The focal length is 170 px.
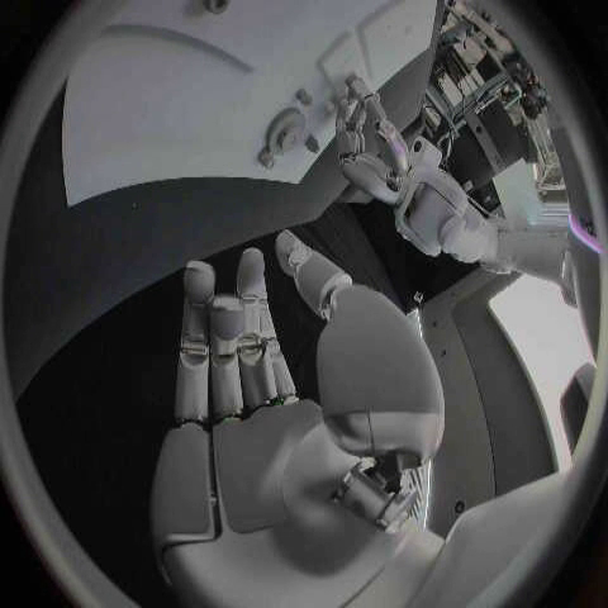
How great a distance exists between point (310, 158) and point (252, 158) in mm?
160

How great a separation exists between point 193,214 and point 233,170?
76 millimetres

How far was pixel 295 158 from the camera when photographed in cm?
27.4

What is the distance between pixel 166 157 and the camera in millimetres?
106

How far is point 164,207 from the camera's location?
149mm

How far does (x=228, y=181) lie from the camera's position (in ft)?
0.683

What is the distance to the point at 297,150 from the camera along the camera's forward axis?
251 millimetres

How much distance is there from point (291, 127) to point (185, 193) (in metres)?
0.148

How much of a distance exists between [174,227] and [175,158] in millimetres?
94

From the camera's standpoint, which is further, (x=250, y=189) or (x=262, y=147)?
(x=250, y=189)

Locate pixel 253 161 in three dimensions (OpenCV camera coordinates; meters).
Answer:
(-0.063, -0.161, 0.206)

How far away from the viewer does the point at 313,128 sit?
224 mm

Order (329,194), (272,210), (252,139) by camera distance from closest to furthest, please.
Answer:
(252,139) → (272,210) → (329,194)

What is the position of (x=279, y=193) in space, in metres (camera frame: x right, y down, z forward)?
(-0.044, -0.199, 0.353)

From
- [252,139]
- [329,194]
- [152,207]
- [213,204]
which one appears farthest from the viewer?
[329,194]

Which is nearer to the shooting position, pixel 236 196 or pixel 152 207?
pixel 152 207

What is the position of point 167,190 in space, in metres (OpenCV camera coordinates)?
(-0.142, -0.098, 0.137)

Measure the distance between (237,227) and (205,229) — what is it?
3.77 inches

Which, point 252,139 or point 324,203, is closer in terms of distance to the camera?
point 252,139

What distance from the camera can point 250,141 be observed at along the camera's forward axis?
0.556 ft

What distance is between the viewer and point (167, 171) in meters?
0.119

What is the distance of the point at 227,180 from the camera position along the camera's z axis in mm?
203
